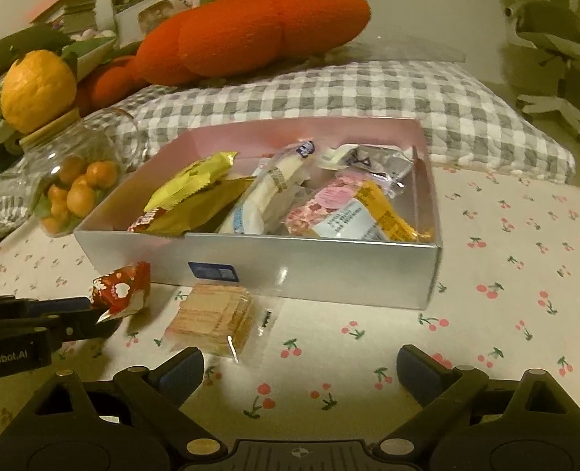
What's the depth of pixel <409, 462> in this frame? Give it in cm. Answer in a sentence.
Measured from the camera, pixel <409, 462> is 4.7 cm away.
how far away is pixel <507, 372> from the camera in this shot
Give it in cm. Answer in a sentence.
The distance between the lens and pixel <507, 372> is 12.7 cm.
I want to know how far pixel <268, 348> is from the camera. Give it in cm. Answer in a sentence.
The camera is separated from pixel <268, 348> by 16.4 cm.
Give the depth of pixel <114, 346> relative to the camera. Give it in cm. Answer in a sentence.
Measured from the camera, pixel <114, 346> is 18.2 cm away.
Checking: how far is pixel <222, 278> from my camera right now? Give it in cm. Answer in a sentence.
The camera sees pixel <222, 278> at a depth of 19.4 cm.
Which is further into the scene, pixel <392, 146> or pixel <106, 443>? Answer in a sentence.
Ranking pixel <392, 146> and pixel <106, 443> by depth, the farther comes out as pixel <392, 146>.
